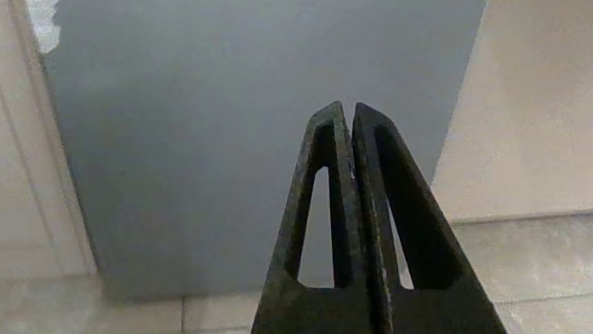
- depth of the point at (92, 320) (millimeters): 1089
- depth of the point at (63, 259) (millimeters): 1086
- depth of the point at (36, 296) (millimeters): 1107
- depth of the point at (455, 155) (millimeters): 1092
